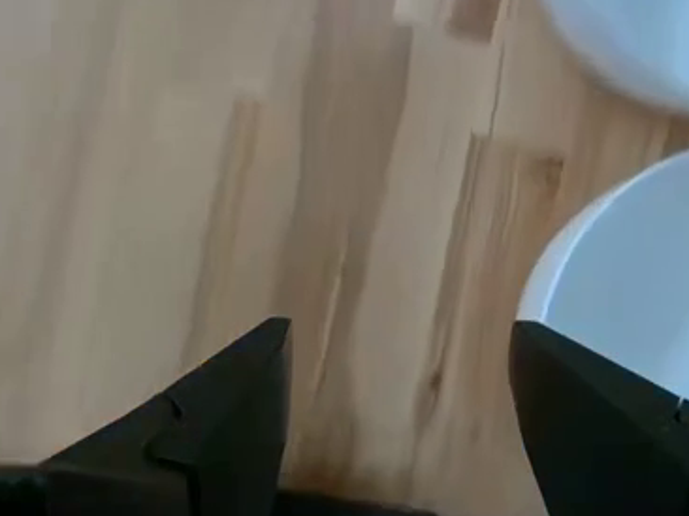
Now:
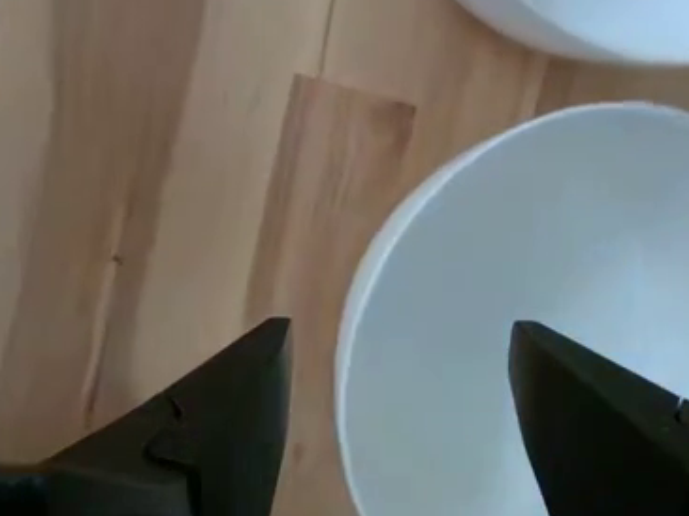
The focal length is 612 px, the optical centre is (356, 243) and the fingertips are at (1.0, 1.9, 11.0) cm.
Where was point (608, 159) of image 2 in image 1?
out of view
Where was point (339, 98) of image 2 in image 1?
[505, 152]
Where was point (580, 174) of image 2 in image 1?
out of view
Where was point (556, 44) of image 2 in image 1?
[678, 104]
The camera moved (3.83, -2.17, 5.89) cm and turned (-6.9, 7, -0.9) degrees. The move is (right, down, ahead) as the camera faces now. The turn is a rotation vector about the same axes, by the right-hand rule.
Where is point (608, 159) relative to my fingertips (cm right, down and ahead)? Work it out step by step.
Same point in image 1: out of view, so can't triangulate
Depth by eye ~ 17.6 cm
Right of the camera = (x - centre x) * depth / focal length = (608 - 356) * 17.6 / 612 = 7.2 cm
Down from the camera = (y - centre y) * depth / focal length = (159 - 243) * 17.6 / 612 = -2.4 cm
From the fingertips = (right, down, depth) - fingertips = (7.2, -2.4, 17.6) - (1.0, 1.9, 11.0) = (6.2, -4.3, 6.6) cm
Between the fingers? no
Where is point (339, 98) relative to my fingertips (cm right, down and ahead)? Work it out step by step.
Same point in image 1: (505, 152)
Lens distortion: small
With the camera's turn undone = (505, 152) rotated by (6.9, -7, 0.9) degrees = (432, 80)
Parallax in x = 432 - 339 = 93 px
Pixels from centre = 432 - 356 = 76 px
Depth = (focal length * move right - pixels from centre * move ahead) / parallax = (612 * 3.83 - 76 * 5.89) / 93 = (2343.96 - 447.64) / 93 = 1896.32 / 93 = 20.4 cm
Right of the camera = (x - centre x) * depth / focal length = (339 - 356) * 20.4 / 612 = -0.6 cm
Down from the camera = (y - centre y) * depth / focal length = (98 - 243) * 20.4 / 612 = -4.8 cm
From the fingertips = (right, down, depth) - fingertips = (-0.6, -4.8, 20.4) - (1.0, 1.9, 11.0) = (-1.6, -6.7, 9.4) cm
Between the fingers? no
